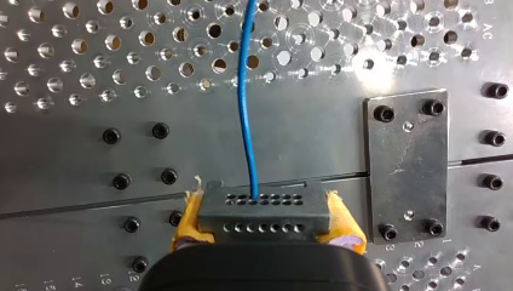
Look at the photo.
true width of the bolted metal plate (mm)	51
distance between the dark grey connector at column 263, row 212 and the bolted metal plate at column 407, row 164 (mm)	159
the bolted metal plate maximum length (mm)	100
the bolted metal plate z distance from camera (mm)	236
